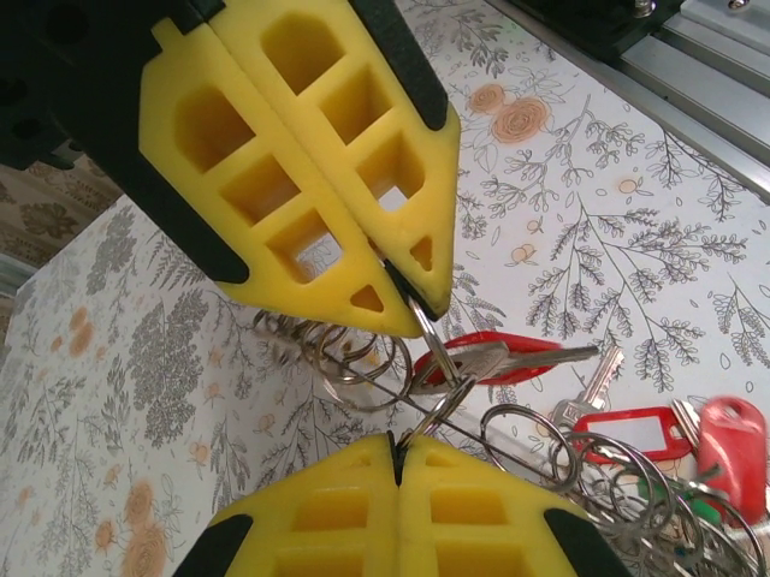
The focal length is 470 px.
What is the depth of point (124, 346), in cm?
45.7
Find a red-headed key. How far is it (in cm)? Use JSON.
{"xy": [734, 429], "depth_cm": 18.7}
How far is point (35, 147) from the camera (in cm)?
9.5
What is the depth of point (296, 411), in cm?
31.0
